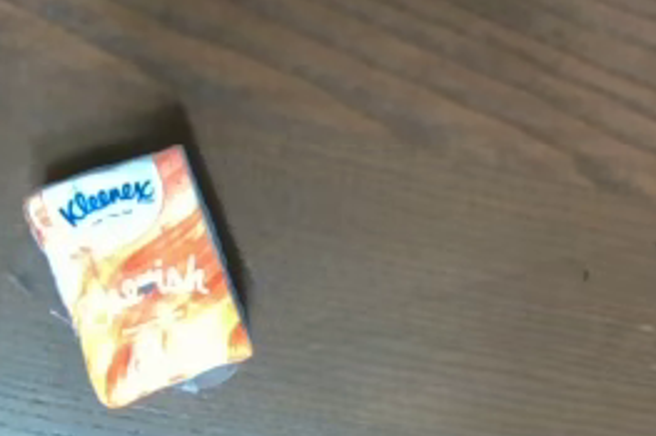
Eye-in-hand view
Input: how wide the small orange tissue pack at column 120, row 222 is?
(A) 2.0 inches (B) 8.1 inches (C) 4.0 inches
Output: (A)
